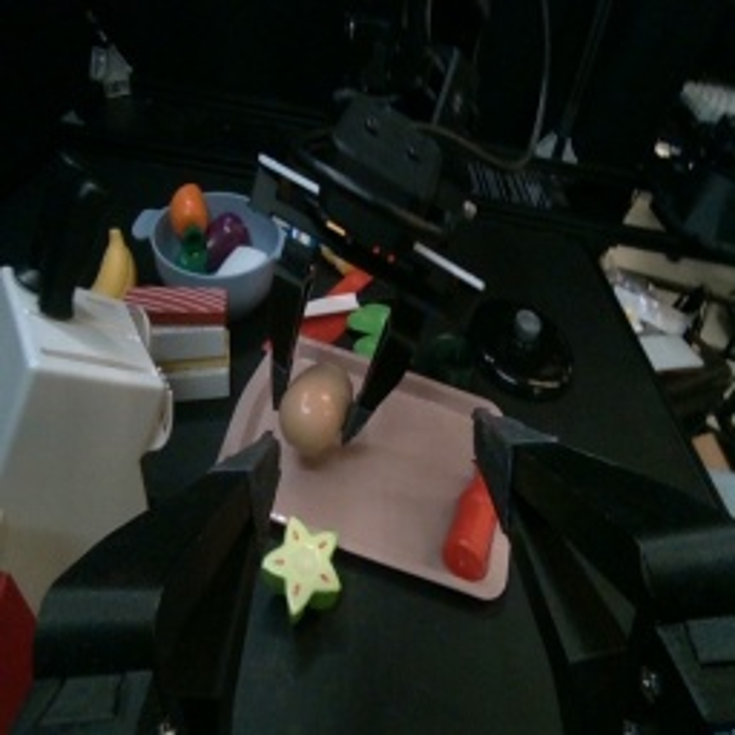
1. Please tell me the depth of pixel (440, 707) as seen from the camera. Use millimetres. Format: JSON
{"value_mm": 267}
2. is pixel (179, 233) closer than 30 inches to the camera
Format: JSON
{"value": true}
